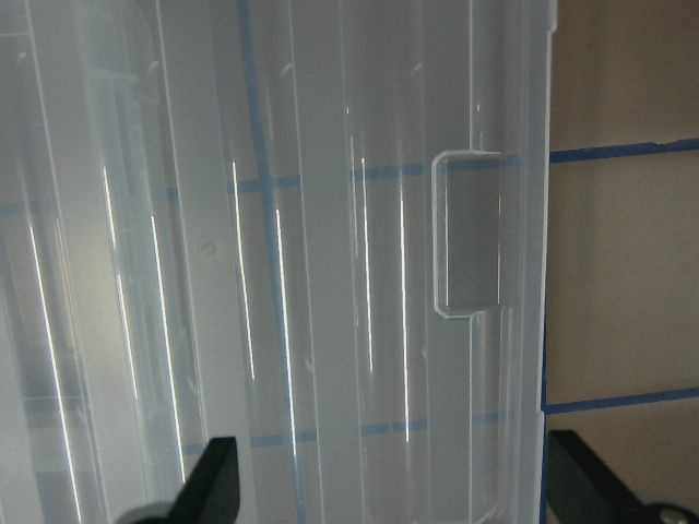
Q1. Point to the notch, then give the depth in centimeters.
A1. (473,235), 44.8 cm

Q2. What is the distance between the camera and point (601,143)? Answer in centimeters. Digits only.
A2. 43.8

